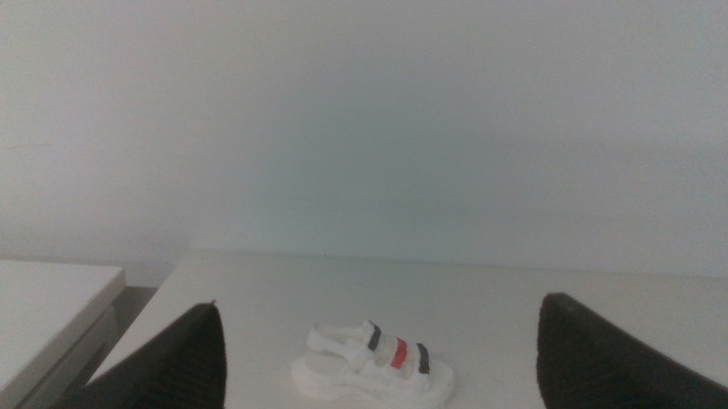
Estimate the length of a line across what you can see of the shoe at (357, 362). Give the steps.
Actual span ≈ 12.9 cm
Endpoints: (303, 355), (454, 375)
Apparent span = √((454 − 303)² + (375 − 355)²) = 152 px
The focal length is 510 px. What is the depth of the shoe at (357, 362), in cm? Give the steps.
Distance from the camera = focal length × actual span / apparent span = 510 × 12.9 / 152 = 43.3 cm
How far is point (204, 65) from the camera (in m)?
0.599
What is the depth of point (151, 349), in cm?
9.3
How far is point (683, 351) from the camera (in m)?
0.512
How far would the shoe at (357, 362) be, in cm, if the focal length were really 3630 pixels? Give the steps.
Distance from the camera = focal length × actual span / apparent span = 3630 × 12.9 / 152 = 308.1 cm
